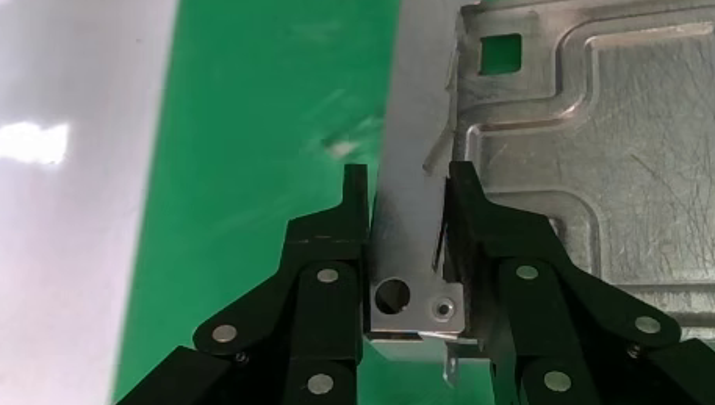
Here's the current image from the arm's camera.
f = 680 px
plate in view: true
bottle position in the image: no bottle visible
